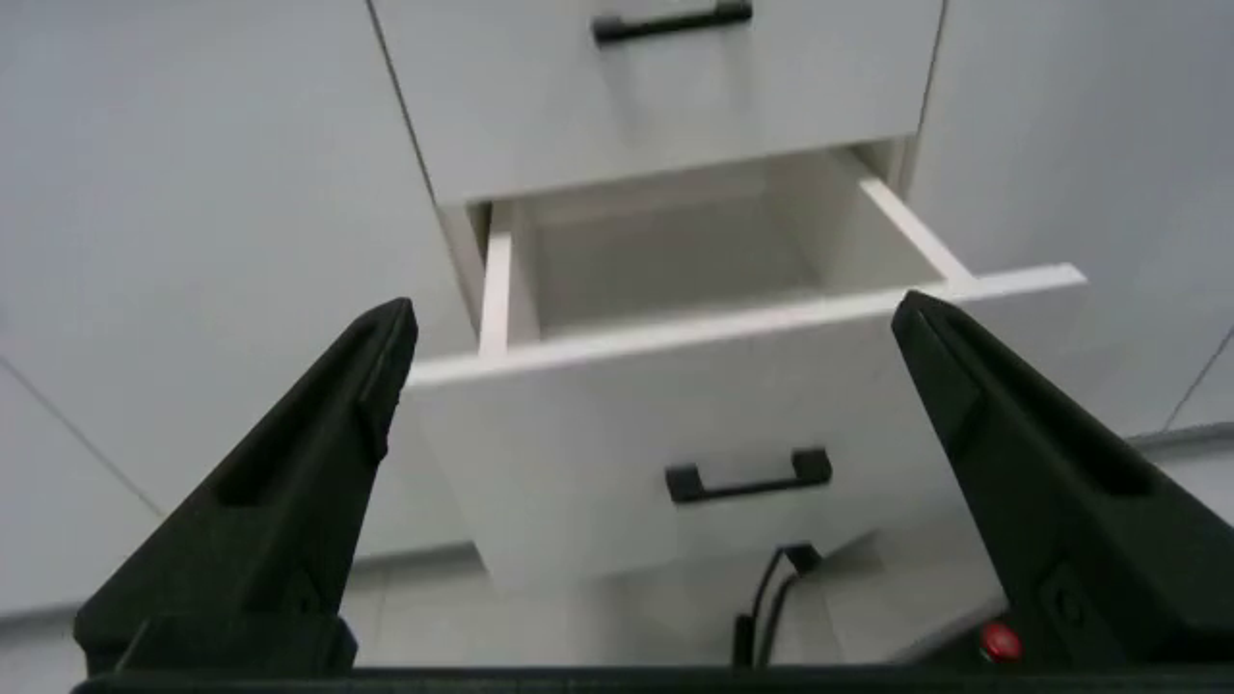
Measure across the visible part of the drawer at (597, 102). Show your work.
Actual size ≈ 37.4 cm
Endpoints: (405, 102), (922, 102)
Size in the image = 922 − 405 = 517 px
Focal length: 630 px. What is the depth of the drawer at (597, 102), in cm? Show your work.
Depth = focal length × actual size ÷ size in the image = 630 × 37.4 ÷ 517 = 45.6 cm
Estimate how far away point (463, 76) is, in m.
0.416
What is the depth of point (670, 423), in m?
0.371
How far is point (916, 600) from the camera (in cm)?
53.4
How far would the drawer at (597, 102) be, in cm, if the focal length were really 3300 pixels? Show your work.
Depth = focal length × actual size ÷ size in the image = 3300 × 37.4 ÷ 517 = 238.7 cm
